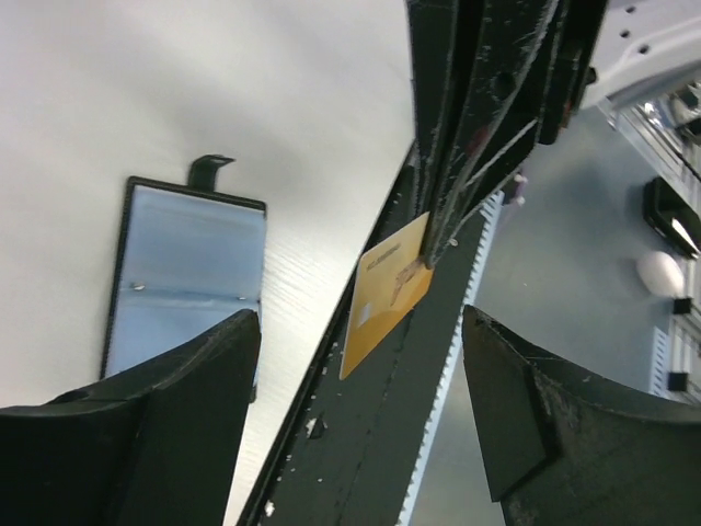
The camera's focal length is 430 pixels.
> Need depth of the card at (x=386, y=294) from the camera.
approx. 16.9 centimetres
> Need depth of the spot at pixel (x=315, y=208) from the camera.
approx. 37.9 centimetres
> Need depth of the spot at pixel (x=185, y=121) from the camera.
approx. 33.3 centimetres
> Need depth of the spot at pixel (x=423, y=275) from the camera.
approx. 20.1 centimetres
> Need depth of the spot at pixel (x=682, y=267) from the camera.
approx. 72.1 centimetres
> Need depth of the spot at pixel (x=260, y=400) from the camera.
approx. 32.2 centimetres
